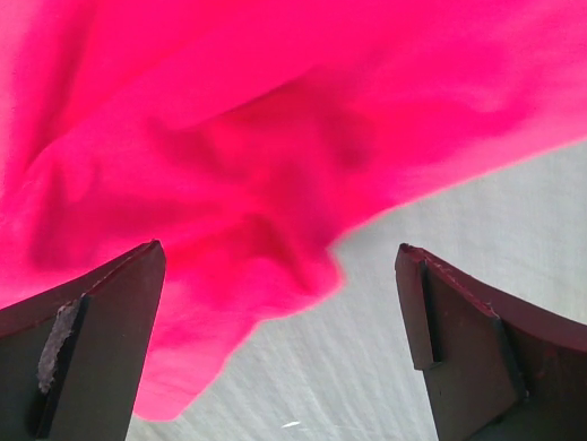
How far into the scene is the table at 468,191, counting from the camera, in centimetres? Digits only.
21.5
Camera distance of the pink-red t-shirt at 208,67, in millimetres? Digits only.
155
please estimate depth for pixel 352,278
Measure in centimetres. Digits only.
22.5
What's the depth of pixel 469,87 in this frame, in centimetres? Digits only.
18.7
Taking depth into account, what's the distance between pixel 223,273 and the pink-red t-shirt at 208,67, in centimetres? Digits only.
8.6
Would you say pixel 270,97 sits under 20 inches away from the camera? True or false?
true
